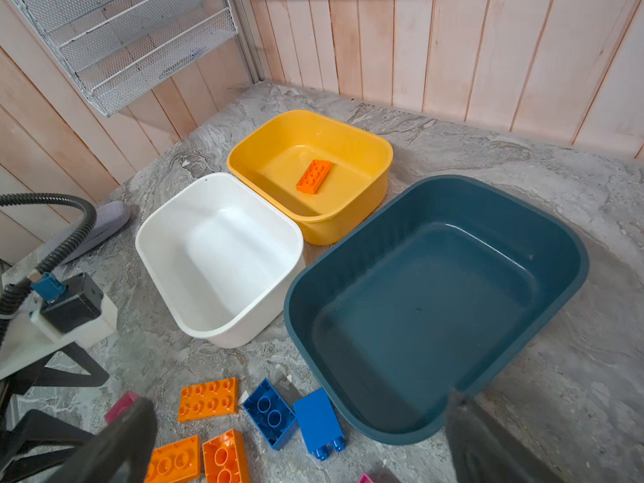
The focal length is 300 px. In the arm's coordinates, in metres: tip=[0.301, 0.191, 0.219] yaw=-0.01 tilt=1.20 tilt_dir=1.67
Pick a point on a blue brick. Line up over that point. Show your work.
Blue brick: at (270, 413)
Where the gripper would land: (359, 477)
Gap right in the picture ≈ -0.072 m
Gap up in the picture ≈ 0.046 m
Picture right, in the arm's axes = (cos(yaw), sin(yaw)) = (cos(-0.01), sin(-0.01)) = (1.000, -0.010)
Picture up, in the arm's axes = (-sin(yaw), cos(yaw)) = (0.010, 1.000)
Move = gap right × picture right + gap up × picture up = -0.072 × (1.000, -0.010) + 0.046 × (0.010, 1.000) = (-0.072, 0.047) m
Target = tip + move = (0.301, 0.191) + (-0.072, 0.047) = (0.229, 0.238) m
Distance to move = √((-0.072)² + 0.047²) = 0.086 m
Lined up before the move (within 0.02 m)? 0.086 ≥ 0.02, so no
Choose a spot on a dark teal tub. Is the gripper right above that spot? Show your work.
Dark teal tub: at (414, 309)
Where the gripper would land: (359, 477)
Gap right in the picture ≈ 0.079 m
Gap up in the picture ≈ 0.130 m
Picture right, in the arm's axes = (cos(yaw), sin(yaw)) = (cos(-0.01), sin(-0.01)) = (1.000, -0.010)
Picture up, in the arm's axes = (-sin(yaw), cos(yaw)) = (0.010, 1.000)
Move = gap right × picture right + gap up × picture up = 0.079 × (1.000, -0.010) + 0.130 × (0.010, 1.000) = (0.080, 0.129) m
Target = tip + move = (0.301, 0.191) + (0.080, 0.129) = (0.381, 0.320) m
Distance to move = √(0.080² + 0.129²) = 0.152 m
Lined up (within 0.02 m)? 0.152 ≥ 0.02, so no
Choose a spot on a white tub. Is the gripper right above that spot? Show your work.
White tub: at (218, 245)
Where the gripper would land: (359, 477)
Gap right in the picture ≈ -0.172 m
Gap up in the picture ≈ 0.274 m
Picture right, in the arm's axes = (cos(yaw), sin(yaw)) = (cos(-0.01), sin(-0.01)) = (1.000, -0.010)
Picture up, in the arm's axes = (-sin(yaw), cos(yaw)) = (0.010, 1.000)
Move = gap right × picture right + gap up × picture up = -0.172 × (1.000, -0.010) + 0.274 × (0.010, 1.000) = (-0.169, 0.276) m
Target = tip + move = (0.301, 0.191) + (-0.169, 0.276) = (0.132, 0.467) m
Distance to move = √((-0.169)² + 0.276²) = 0.324 m
Lined up (within 0.02 m)? 0.324 ≥ 0.02, so no
